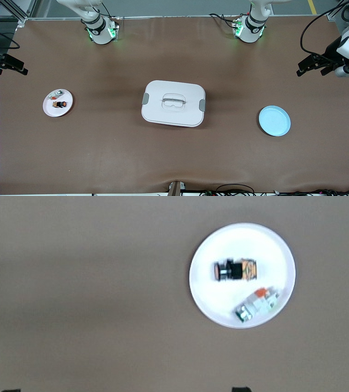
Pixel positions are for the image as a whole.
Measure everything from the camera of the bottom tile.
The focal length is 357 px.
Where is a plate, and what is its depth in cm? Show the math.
Location: (218, 294)
Opposite edges: (203, 314), (280, 237)
Apparent size = √((280 − 203)² + (314 − 237)²) = 109 px
Physical size ≈ 18.8 cm
Distance = focal length × physical size ÷ apparent size = 357 × 18.8 ÷ 109 = 61.6 cm
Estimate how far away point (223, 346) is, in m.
0.657
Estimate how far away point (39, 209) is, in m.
0.619
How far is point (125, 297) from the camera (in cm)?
64.4
